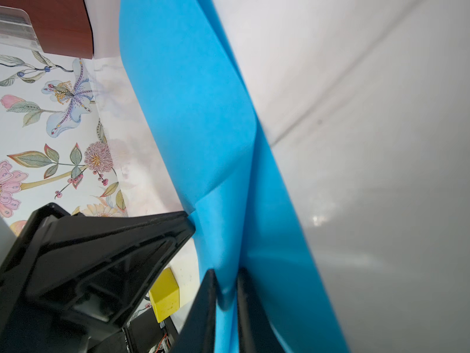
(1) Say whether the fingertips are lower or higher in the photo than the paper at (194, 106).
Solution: lower
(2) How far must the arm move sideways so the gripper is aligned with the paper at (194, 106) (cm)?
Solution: left: 1.1 centimeters
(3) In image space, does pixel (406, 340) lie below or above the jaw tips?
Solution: below
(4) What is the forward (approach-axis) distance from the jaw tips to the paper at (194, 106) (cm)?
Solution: 1.9 centimeters
